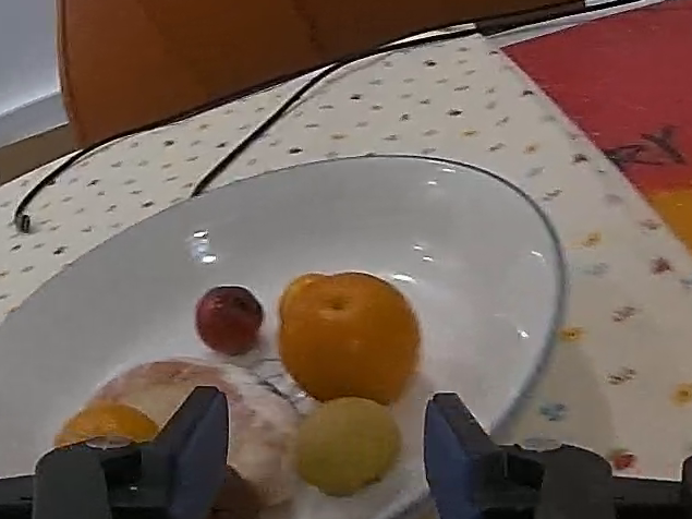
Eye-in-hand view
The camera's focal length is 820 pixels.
1. in the picture, is the white plate @ 476,263 down or up relative to the green-yellow round fruit @ 350,439?
Up.
2. Down or up in the picture: which way must the green-yellow round fruit @ 350,439 go to end up at the small red fruit @ 229,317?
Up.
3. To place the white plate @ 476,263 at the small red fruit @ 229,317, which direction across the image would it travel, left or right?
Left.
4. Relative to the green-yellow round fruit @ 350,439, is the white plate @ 476,263 on the left or the right in the image?
Right.
5. Is a gripper opening of 1.3 cm wide enough to fit around the green-yellow round fruit @ 350,439?
No.
